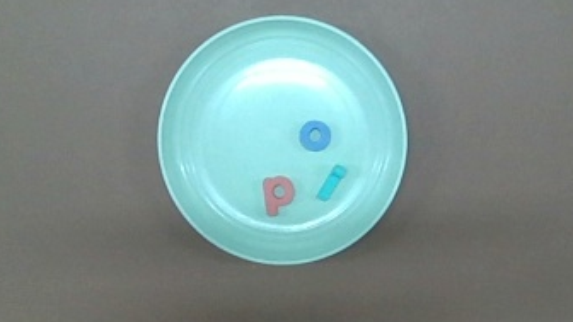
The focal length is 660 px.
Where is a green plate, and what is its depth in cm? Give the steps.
Position in the image: (282, 120)
Endpoints: (159, 140), (406, 140)
Apparent size = 406 - 159 = 247 px
True size ≈ 19.6 cm
Distance from the camera = focal length * true size / apparent size = 660 * 19.6 / 247 = 52.4 cm
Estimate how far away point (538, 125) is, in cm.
54.5
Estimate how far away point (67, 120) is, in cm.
54.5
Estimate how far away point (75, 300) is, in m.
0.571
